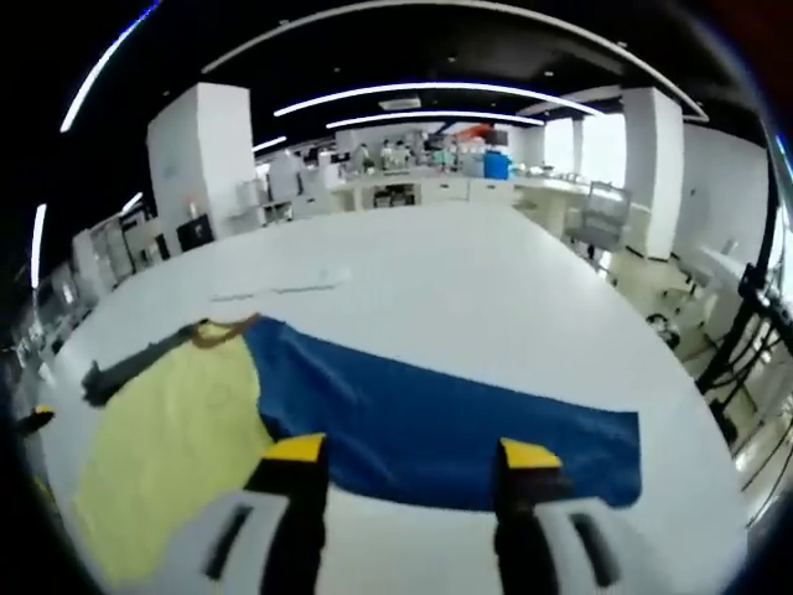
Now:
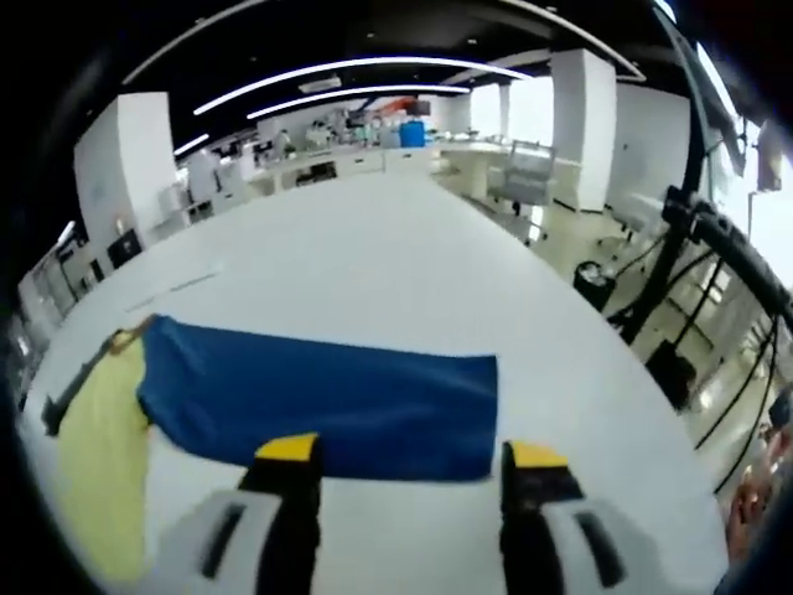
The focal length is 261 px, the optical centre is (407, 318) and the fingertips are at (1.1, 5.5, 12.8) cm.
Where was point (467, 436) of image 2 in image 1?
[616, 481]
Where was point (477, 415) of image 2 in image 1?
[622, 463]
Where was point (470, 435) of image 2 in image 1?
[618, 480]
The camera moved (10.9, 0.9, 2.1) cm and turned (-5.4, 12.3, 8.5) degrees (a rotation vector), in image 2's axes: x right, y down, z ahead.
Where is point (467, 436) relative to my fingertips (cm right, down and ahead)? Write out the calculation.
Match in image 1: (616, 481)
Lens distortion: too large to triangulate
Depth by eye ≈ 13.4 cm
Right of the camera ≈ 3.4 cm
Down from the camera ≈ 6.7 cm
Offset = (right, down, depth) − fingertips = (3.4, 6.7, 13.4) − (1.1, 5.5, 12.8) = (2.3, 1.2, 0.6) cm
If I closed now, would that point be between the fingertips? maybe
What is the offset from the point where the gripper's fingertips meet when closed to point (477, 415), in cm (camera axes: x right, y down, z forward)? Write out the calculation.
Match in image 1: (622, 463)
Lens distortion: too large to triangulate
Depth by eye ≈ 14.5 cm
Right of the camera ≈ 4.2 cm
Down from the camera ≈ 5.8 cm
Offset = (right, down, depth) − fingertips = (4.2, 5.8, 14.5) − (1.1, 5.5, 12.8) = (3.1, 0.3, 1.7) cm
If I closed now, would that point be between the fingertips? no
